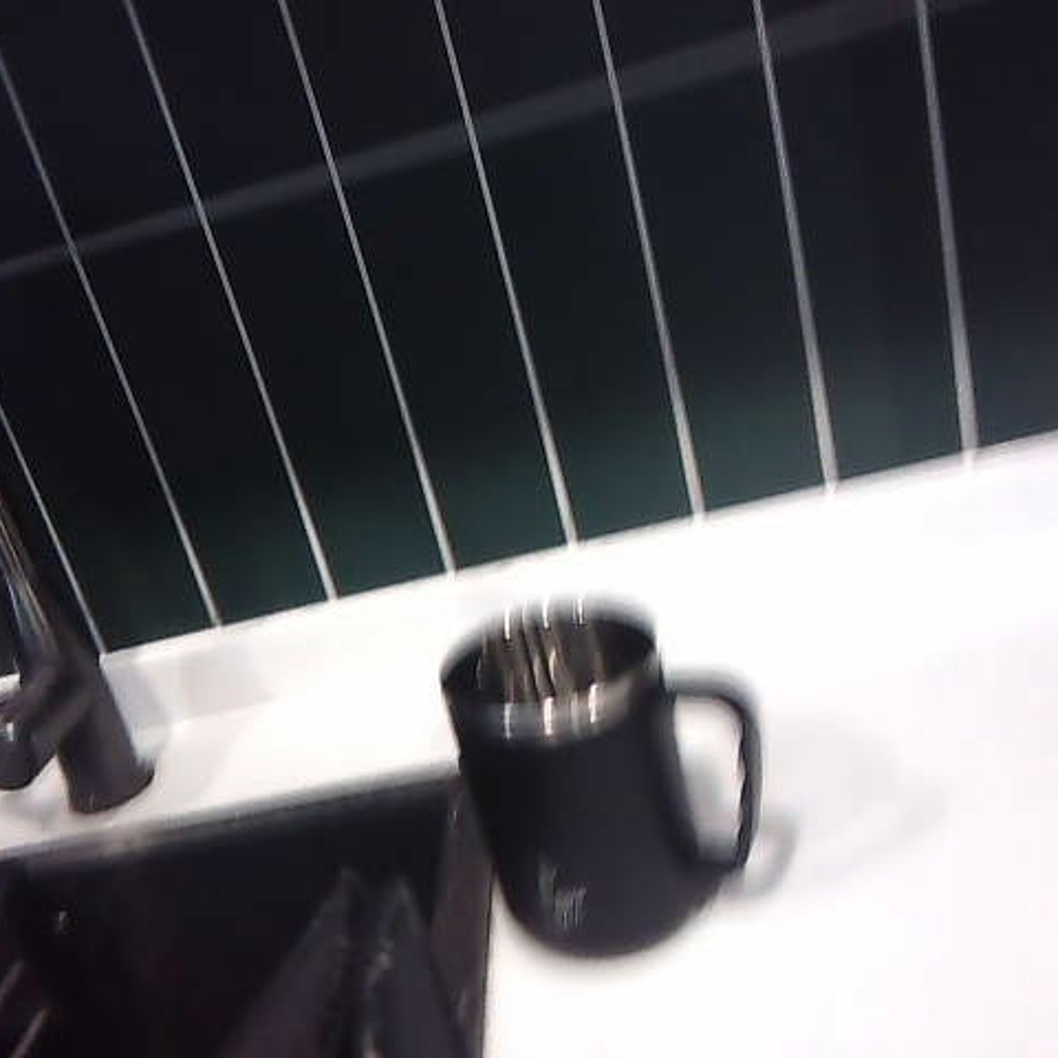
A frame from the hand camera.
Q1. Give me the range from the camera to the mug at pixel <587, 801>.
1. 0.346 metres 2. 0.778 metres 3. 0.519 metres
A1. 1

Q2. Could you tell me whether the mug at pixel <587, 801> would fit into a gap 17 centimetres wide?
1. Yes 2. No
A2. 1

